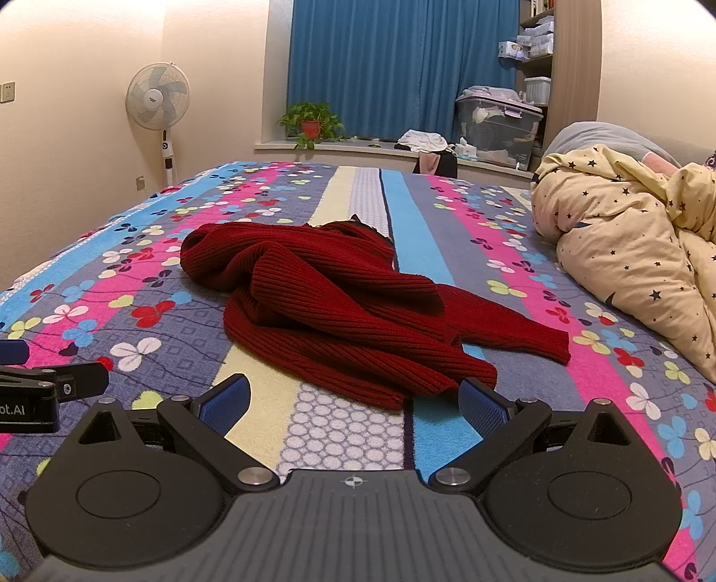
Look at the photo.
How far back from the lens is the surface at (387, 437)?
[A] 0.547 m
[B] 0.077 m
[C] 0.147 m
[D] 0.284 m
D
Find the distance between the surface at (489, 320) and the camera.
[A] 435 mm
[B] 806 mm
A
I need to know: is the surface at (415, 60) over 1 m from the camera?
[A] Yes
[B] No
A
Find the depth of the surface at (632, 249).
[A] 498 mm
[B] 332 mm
A
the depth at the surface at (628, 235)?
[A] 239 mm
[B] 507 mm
B
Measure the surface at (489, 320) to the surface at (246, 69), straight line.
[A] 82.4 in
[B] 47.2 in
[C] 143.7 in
A
